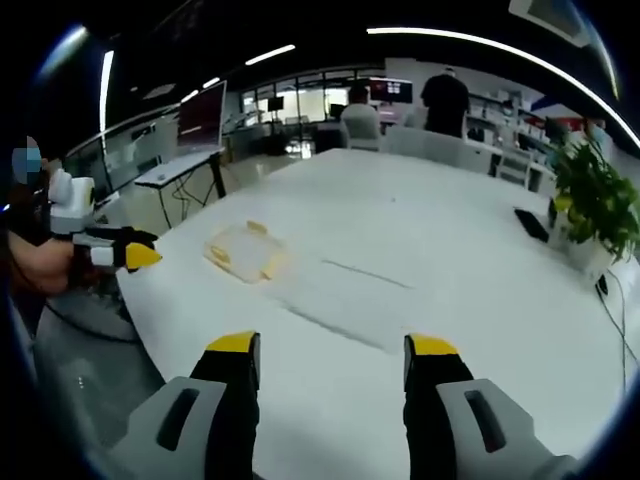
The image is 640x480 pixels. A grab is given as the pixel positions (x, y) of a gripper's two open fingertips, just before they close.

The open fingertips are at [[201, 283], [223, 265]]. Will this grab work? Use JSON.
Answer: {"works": false, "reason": "finger_hits_object"}

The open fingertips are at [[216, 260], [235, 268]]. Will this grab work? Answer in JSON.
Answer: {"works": false, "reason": "finger_hits_object"}

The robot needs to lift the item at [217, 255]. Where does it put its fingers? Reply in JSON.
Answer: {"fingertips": [[213, 271], [234, 256]]}

